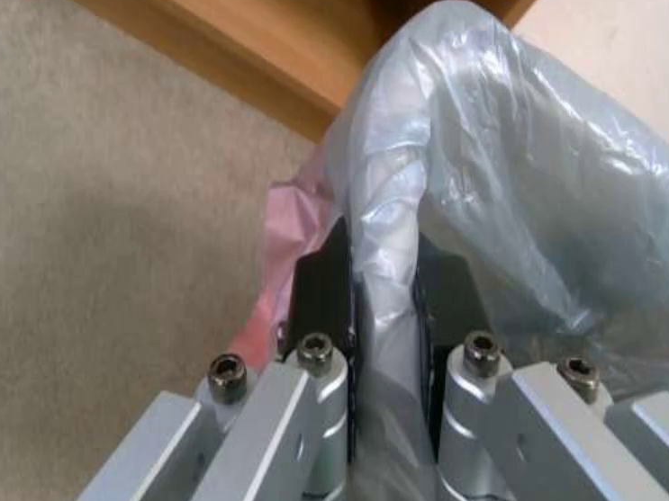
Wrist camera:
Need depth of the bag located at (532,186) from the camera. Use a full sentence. The bag located at (532,186) has a depth from the camera of 0.167 meters.
